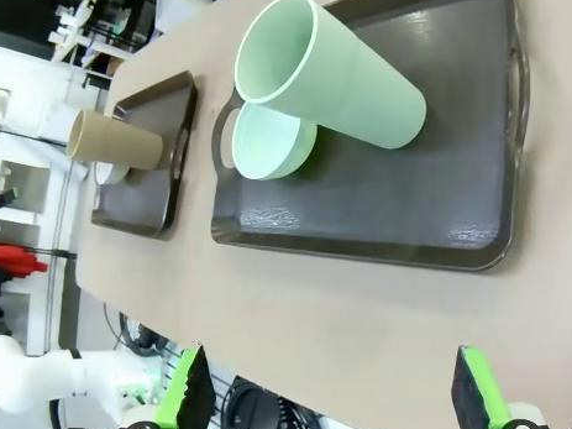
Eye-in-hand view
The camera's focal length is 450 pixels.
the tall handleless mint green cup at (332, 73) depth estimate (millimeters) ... 294
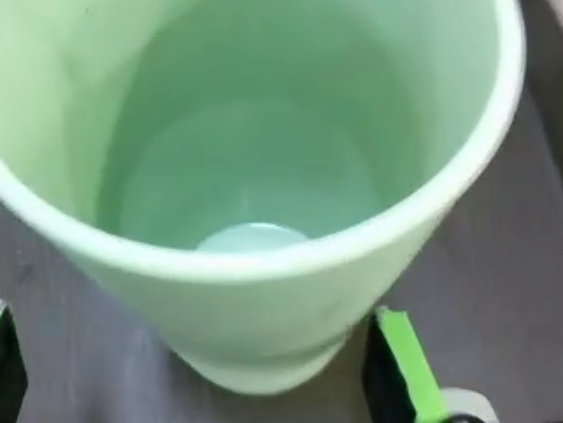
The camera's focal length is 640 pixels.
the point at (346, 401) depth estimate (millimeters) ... 219
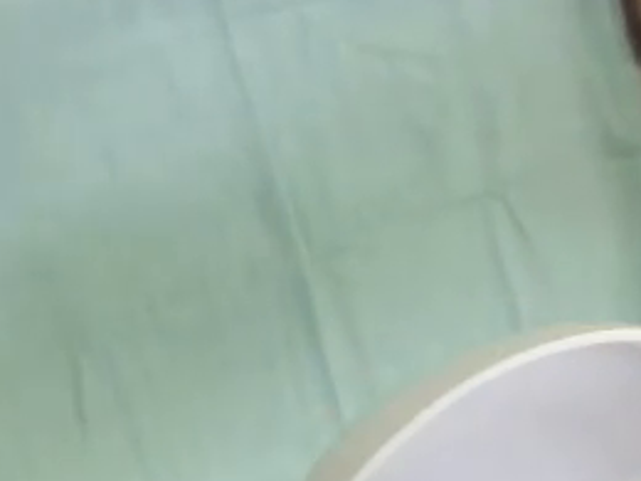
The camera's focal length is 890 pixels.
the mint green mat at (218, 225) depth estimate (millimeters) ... 387
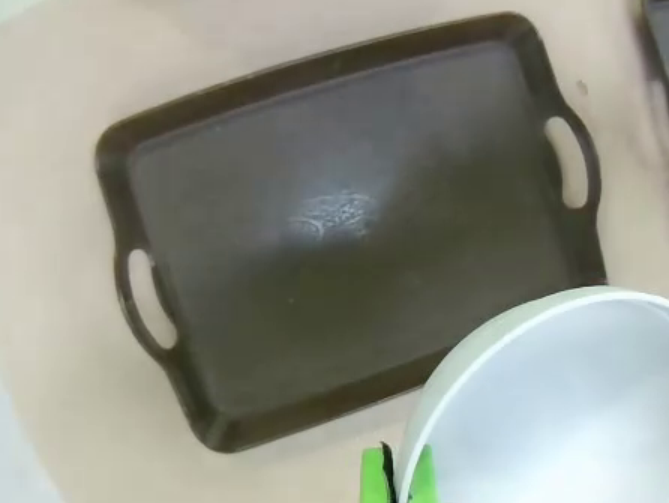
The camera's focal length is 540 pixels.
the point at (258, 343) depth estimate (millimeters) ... 455
